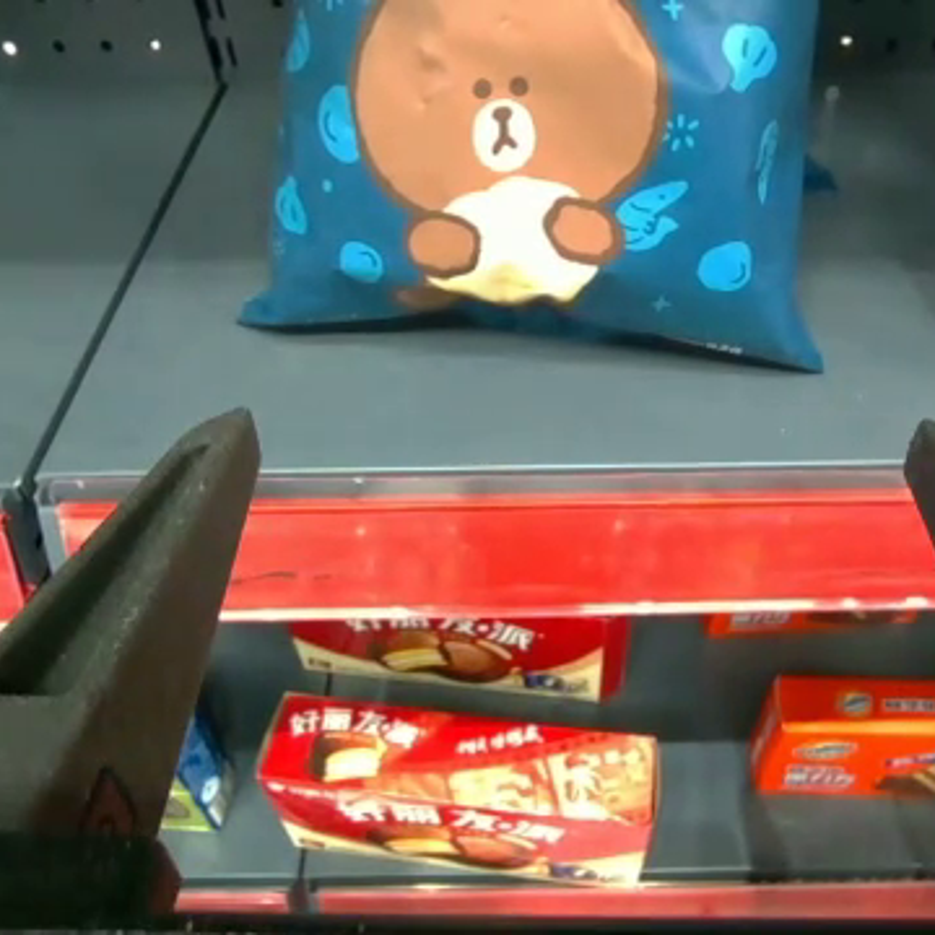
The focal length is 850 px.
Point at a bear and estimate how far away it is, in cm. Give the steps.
Position in the image: (512, 89)
Edge pixels: (362, 153), (655, 153)
Size in pixels = 655 − 362 = 293 px
True size ≈ 8.6 cm
Distance = focal length × true size ÷ size in pixels = 850 × 8.6 ÷ 293 = 24.9 cm
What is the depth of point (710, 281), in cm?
26.8
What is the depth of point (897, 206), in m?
0.365
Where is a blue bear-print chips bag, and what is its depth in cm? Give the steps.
Position in the image: (541, 159)
Edge pixels: (276, 184), (801, 184)
Size in pixels = 801 − 276 = 525 px
True size ≈ 16.5 cm
Distance = focal length × true size ÷ size in pixels = 850 × 16.5 ÷ 525 = 26.7 cm
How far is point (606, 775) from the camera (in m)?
0.509
